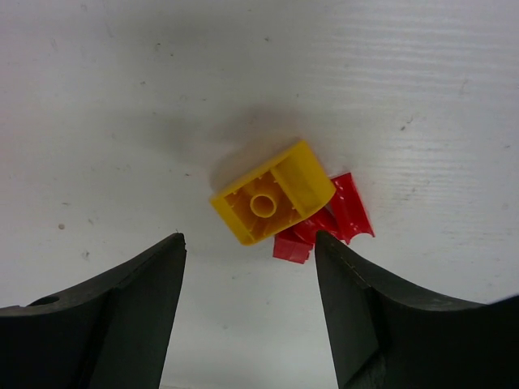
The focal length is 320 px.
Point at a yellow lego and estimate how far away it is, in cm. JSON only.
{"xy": [289, 188], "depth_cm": 15.6}
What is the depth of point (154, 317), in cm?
10.5
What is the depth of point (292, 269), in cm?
21.5
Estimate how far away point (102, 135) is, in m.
0.174
